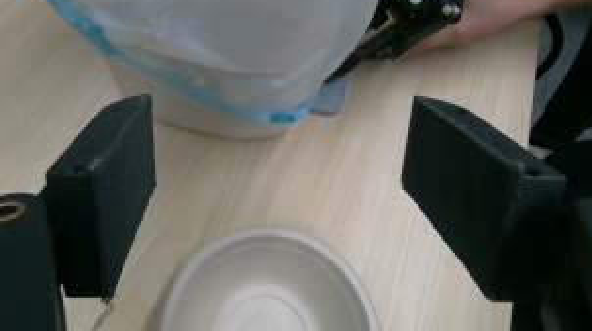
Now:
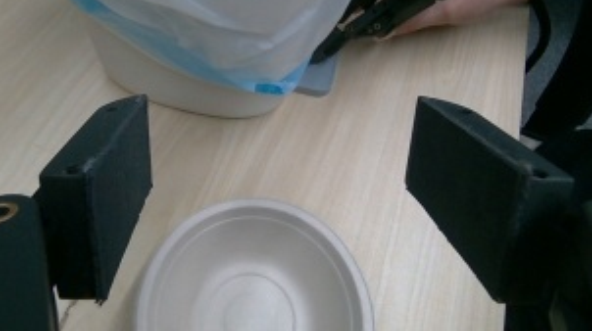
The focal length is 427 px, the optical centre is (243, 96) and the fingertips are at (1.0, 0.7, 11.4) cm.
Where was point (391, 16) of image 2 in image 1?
[402, 40]
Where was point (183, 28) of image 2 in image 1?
[199, 71]
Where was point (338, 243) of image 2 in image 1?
[346, 268]
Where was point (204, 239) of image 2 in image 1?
[220, 267]
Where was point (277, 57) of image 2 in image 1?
[290, 91]
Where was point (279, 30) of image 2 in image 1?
[292, 70]
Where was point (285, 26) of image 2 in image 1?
[298, 66]
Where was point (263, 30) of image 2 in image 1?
[277, 71]
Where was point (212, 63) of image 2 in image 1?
[227, 99]
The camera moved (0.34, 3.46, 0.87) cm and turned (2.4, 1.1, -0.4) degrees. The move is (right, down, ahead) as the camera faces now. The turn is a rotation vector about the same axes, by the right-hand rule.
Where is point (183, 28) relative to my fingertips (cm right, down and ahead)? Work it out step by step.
In image 1: (199, 71)
Lens distortion: small
With the camera's turn undone = (199, 71) rotated by (-2.4, -1.1, 0.4) degrees = (191, 89)
Parallax in y = 89 - 28 = 61 px
Pixels from centre = 89 - 96 = -7 px
Depth = (focal length * move down - pixels from centre * move ahead) / parallax = (427 * 3.46 - (-7) * 0.87) / 61 = (1477.42 - (-6.09)) / 61 = 1483.51 / 61 = 24.3 cm
Right of the camera = (x - centre x) * depth / focal length = (183 - 243) * 24.3 / 427 = -3.4 cm
Down from the camera = (y - centre y) * depth / focal length = (28 - 96) * 24.3 / 427 = -3.9 cm
From the fingertips = (right, down, depth) - fingertips = (-3.4, -3.9, 24.3) - (1.0, 0.7, 11.4) = (-4.4, -4.6, 12.9) cm
Between the fingers? no
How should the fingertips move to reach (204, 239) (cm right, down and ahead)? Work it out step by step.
In image 1: (220, 267)
Lens distortion: small
With the camera's turn undone = (220, 267) rotated by (-2.4, -1.1, 0.4) degrees = (210, 288)
Parallax in y = 288 - 239 = 49 px
Pixels from centre = 288 - 96 = 192 px
Depth = (focal length * move down - pixels from centre * move ahead) / parallax = (427 * 3.46 - 192 * 0.87) / 49 = (1477.42 - 167.04) / 49 = 1310.38 / 49 = 26.7 cm
Right of the camera = (x - centre x) * depth / focal length = (204 - 243) * 26.7 / 427 = -2.4 cm
Down from the camera = (y - centre y) * depth / focal length = (239 - 96) * 26.7 / 427 = 8.9 cm
From the fingertips = (right, down, depth) - fingertips = (-2.4, 8.9, 26.7) - (1.0, 0.7, 11.4) = (-3.4, 8.2, 15.3) cm
Between the fingers? no
